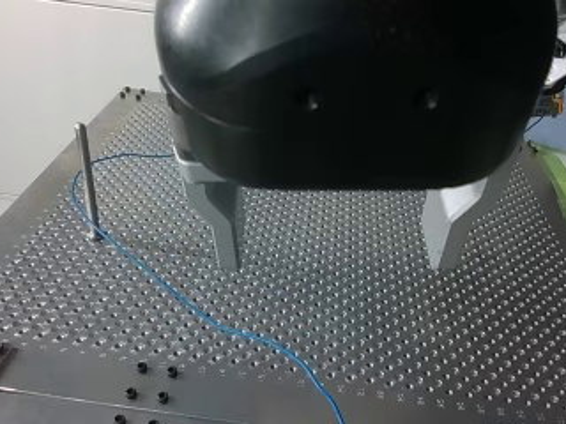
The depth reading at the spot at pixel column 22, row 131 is 67.8 in.
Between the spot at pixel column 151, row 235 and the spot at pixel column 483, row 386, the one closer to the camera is the spot at pixel column 483, row 386.
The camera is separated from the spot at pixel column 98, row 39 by 60.4 in.
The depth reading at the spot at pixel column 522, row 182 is 36.2 in.
